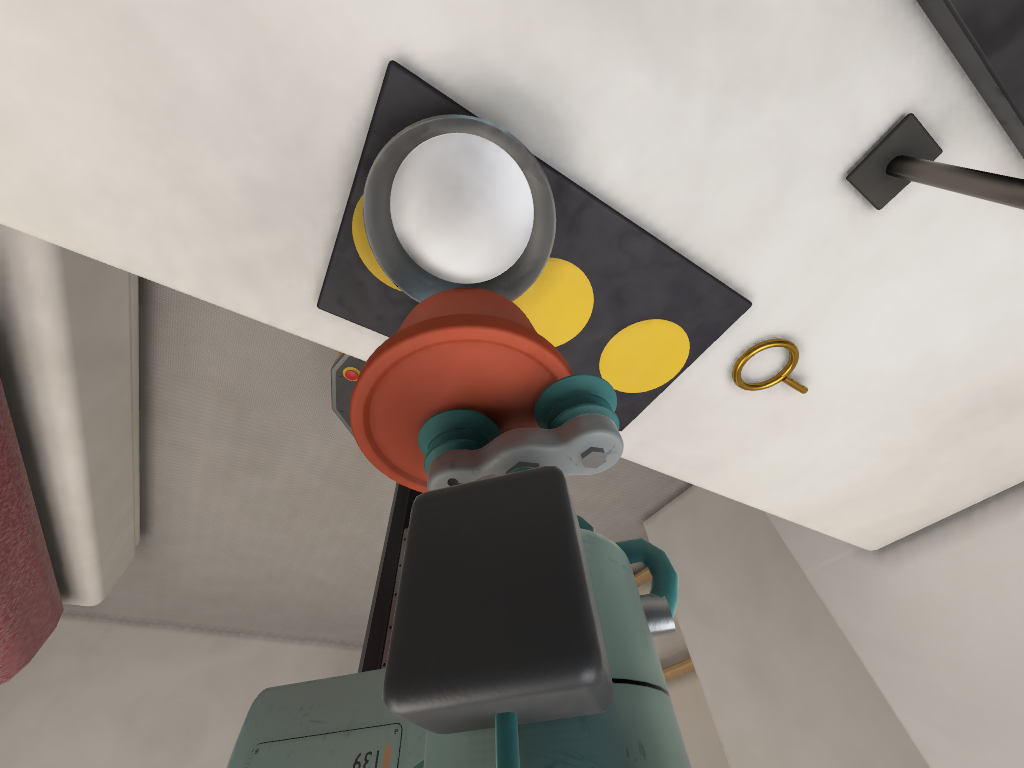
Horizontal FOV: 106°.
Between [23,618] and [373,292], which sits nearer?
[373,292]

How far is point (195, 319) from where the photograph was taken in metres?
1.187

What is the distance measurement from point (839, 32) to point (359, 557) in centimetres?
248.8

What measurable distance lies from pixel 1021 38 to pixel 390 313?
1.738 ft

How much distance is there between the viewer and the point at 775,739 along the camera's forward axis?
126.8 cm

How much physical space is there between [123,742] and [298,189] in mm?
3425

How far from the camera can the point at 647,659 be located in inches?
3.02

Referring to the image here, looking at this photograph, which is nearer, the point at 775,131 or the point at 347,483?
the point at 775,131

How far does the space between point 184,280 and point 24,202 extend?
11.5 cm

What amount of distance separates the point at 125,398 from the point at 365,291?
4.492ft

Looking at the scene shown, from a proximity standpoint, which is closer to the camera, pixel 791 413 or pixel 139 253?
pixel 139 253

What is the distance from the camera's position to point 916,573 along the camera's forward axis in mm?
778

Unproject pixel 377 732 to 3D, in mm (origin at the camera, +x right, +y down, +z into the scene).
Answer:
(-162, 419, 462)

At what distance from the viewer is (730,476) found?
2.050ft

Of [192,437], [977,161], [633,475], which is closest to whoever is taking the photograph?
[977,161]

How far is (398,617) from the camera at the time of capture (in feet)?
0.199

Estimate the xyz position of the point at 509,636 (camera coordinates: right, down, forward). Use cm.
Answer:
(0.0, 3.6, 5.4)

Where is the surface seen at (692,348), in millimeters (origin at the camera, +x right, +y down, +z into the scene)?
(207, -41, 442)

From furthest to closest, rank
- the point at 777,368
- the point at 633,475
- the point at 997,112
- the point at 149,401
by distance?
the point at 633,475 → the point at 149,401 → the point at 777,368 → the point at 997,112

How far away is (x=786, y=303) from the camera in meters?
0.426

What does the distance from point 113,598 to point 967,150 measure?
3667 millimetres

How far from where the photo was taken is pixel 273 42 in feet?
0.876

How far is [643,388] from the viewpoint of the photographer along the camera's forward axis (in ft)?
1.556
